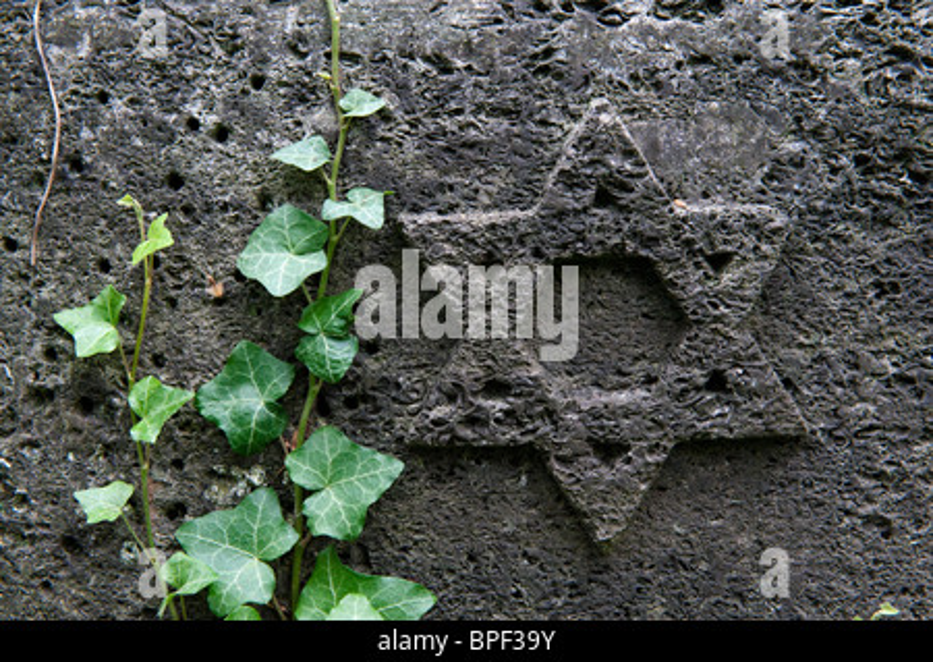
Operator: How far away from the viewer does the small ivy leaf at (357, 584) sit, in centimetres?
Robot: 34.7 cm
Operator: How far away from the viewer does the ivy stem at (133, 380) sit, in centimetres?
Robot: 36.1 cm
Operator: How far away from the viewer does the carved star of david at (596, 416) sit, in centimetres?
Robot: 35.4 cm
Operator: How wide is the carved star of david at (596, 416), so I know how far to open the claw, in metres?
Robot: 0.159 m
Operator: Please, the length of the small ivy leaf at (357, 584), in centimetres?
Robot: 5.1 cm
